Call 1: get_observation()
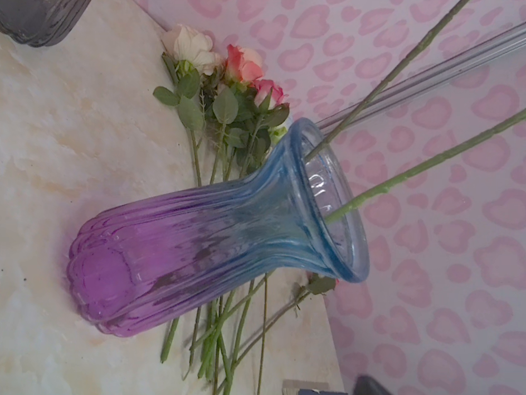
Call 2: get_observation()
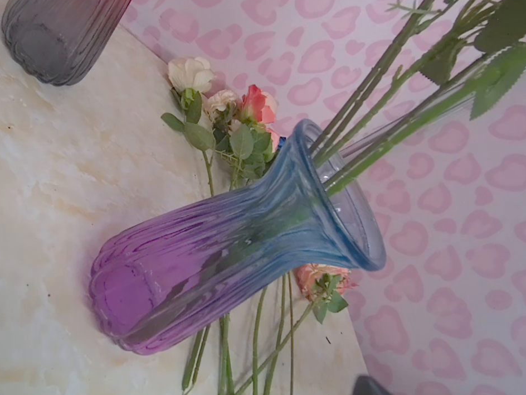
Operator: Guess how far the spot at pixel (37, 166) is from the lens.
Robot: Approximately 12.3 inches.
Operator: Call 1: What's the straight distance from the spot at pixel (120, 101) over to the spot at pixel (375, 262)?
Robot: It comes to 25.7 inches.
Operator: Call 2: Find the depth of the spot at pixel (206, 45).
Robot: 26.4 inches, roughly.
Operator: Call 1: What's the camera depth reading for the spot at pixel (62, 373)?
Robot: I'd estimate 10.6 inches.
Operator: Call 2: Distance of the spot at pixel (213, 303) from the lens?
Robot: I'd estimate 11.1 inches.
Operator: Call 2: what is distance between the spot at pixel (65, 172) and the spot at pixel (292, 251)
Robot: approx 9.2 inches
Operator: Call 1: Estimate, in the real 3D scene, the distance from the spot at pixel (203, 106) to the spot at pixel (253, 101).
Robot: Just about 3.3 inches.
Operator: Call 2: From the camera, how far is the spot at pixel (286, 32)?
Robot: It's about 27.7 inches away.
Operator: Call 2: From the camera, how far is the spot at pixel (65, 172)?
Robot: The spot at pixel (65, 172) sits about 13.3 inches away.
